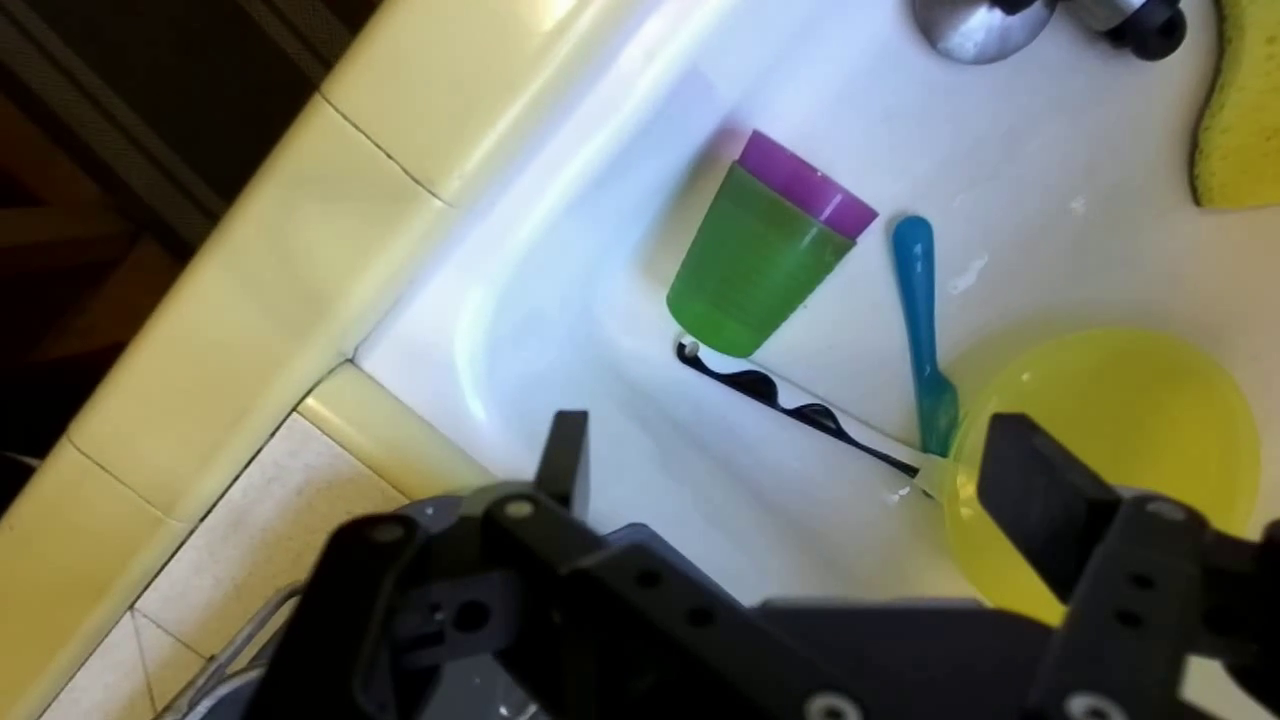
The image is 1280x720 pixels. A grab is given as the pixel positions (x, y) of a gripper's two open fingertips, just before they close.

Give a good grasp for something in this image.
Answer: [[685, 206], [825, 306]]

